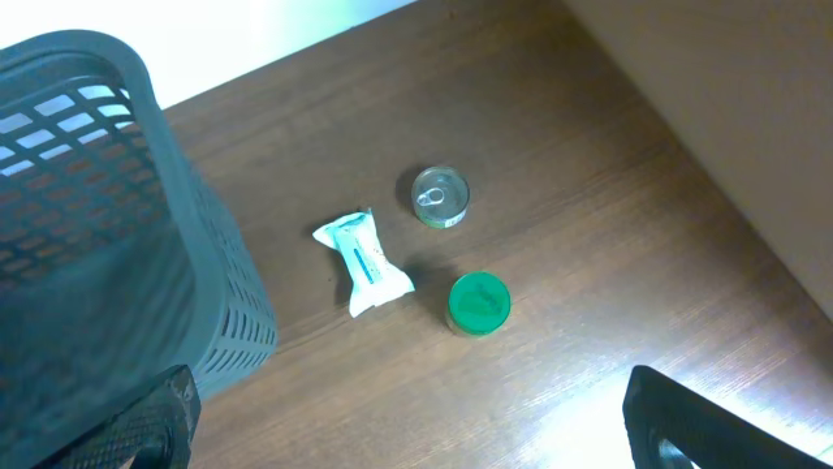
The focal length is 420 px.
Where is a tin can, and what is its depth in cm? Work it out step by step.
Position in the image: (440, 186)
Opposite edges: (440, 167), (440, 227)
Size in pixels = 227 - 167 = 60 px
Actual size ≈ 7.9 cm
Distance from the camera = focal length × actual size / size in pixels = 420 × 7.9 / 60 = 55.3 cm
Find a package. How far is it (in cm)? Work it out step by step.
Position in the image: (345, 235)
Opposite edges: (342, 216), (383, 302)
Size in pixels = √((383 - 342)² + (302 - 216)²) = 95 px
Actual size ≈ 12.3 cm
Distance from the camera = focal length × actual size / size in pixels = 420 × 12.3 / 95 = 54.4 cm
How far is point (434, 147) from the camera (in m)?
0.60
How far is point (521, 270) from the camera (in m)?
0.54
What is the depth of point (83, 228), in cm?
48.6
